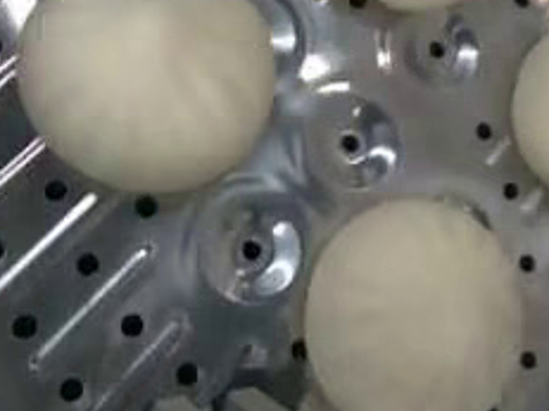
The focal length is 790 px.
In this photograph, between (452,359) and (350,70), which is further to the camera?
(350,70)

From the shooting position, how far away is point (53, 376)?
251 millimetres

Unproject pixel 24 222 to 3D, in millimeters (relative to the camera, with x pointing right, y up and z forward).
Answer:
(-74, -5, 258)

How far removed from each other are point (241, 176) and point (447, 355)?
0.090 m

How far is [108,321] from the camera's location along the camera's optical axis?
25.6cm

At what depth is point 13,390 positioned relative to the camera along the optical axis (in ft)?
0.804

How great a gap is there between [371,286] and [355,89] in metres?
0.076

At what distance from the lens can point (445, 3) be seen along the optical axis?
0.881 feet

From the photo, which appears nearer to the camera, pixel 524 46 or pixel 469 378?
pixel 469 378

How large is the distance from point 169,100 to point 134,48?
0.053 ft

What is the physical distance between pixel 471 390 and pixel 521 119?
0.101 meters

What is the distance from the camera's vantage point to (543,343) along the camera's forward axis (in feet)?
0.913

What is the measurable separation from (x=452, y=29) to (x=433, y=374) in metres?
0.129

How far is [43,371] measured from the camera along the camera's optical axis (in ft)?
0.822

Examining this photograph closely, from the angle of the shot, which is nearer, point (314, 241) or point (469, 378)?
point (469, 378)

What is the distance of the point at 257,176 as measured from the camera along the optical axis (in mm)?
269

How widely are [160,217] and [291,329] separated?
56 mm

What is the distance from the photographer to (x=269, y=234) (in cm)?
26.8

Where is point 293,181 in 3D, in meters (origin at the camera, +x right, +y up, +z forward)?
(0.008, 0.008, 0.271)

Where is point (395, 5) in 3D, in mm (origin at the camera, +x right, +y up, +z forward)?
(43, 70, 271)

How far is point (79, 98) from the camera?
0.219 metres
